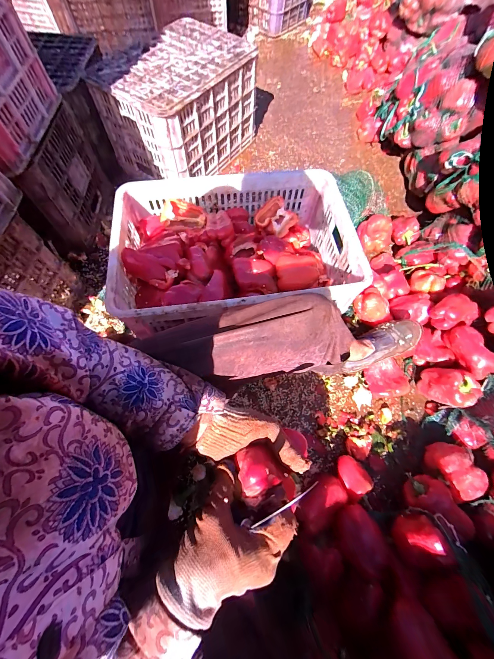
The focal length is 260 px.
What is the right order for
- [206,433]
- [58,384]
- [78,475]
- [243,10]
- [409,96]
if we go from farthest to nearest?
[243,10] → [409,96] → [206,433] → [58,384] → [78,475]

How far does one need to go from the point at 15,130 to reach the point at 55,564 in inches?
31.69

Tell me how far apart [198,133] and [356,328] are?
819mm

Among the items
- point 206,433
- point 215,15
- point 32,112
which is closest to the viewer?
point 206,433

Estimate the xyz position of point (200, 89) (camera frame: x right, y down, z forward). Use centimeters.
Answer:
(-13.9, -71.8, 77.0)

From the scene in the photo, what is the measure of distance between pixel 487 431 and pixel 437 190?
0.692 m

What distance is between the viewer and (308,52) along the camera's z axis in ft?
4.928

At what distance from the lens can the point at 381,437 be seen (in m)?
0.670

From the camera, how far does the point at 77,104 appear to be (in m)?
0.835

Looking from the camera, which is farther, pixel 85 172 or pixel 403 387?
pixel 85 172

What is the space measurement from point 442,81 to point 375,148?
34.4 cm

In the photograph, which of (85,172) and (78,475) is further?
(85,172)

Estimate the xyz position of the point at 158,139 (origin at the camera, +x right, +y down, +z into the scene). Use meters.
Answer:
(-0.275, -0.587, 0.793)

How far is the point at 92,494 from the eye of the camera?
17.6 centimetres

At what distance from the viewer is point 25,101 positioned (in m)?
0.587

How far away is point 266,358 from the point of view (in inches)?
13.68

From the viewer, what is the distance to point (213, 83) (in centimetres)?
80.1

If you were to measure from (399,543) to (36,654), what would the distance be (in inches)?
23.90

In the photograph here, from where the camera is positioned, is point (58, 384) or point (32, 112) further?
point (32, 112)

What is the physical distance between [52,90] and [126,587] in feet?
3.434

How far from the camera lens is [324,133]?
3.910 feet

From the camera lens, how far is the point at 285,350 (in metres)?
0.352

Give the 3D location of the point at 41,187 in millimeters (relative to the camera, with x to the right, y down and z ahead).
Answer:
(-520, -360, 652)
